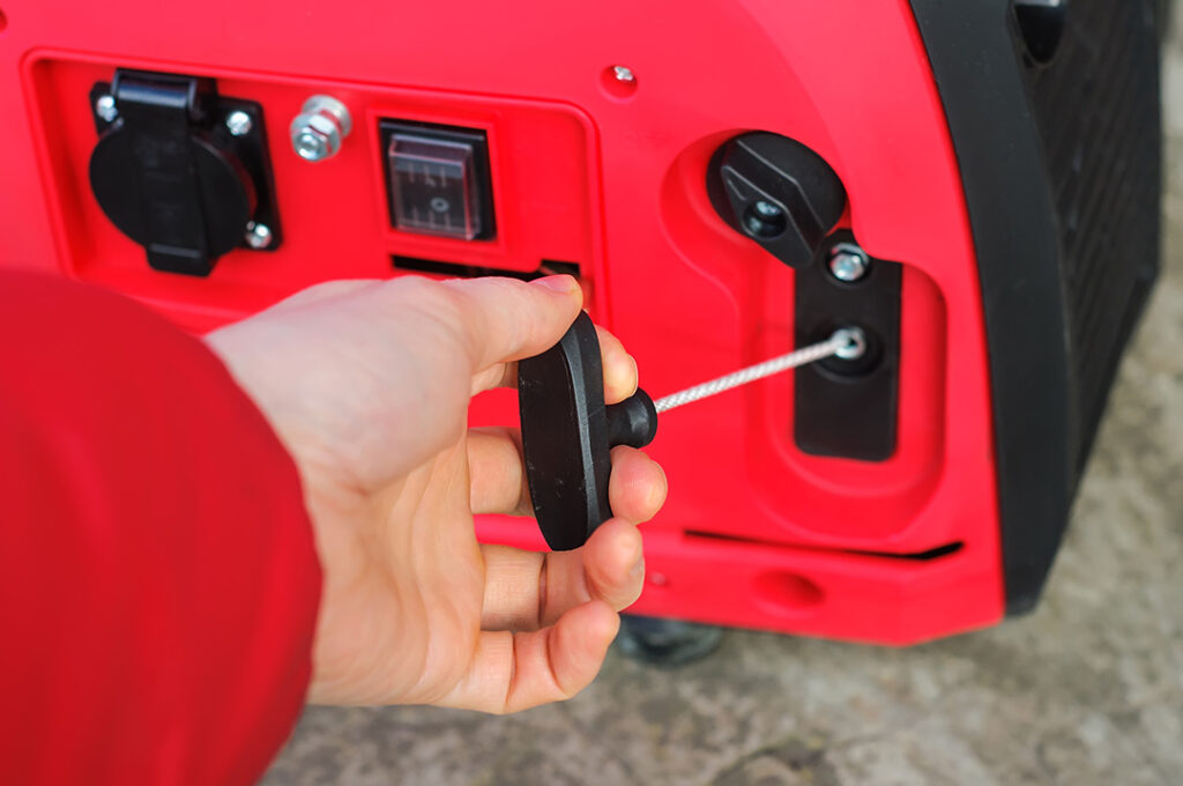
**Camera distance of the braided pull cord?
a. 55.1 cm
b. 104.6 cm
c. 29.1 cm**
a

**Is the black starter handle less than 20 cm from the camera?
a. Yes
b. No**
b

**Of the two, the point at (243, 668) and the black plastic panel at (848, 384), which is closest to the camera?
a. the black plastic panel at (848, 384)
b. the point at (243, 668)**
b

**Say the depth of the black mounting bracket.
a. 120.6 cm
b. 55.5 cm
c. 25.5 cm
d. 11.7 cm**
b

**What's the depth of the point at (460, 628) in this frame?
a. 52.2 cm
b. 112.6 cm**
a

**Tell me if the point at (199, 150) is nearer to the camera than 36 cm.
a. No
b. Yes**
a

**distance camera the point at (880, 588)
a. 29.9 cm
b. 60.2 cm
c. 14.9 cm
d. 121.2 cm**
b

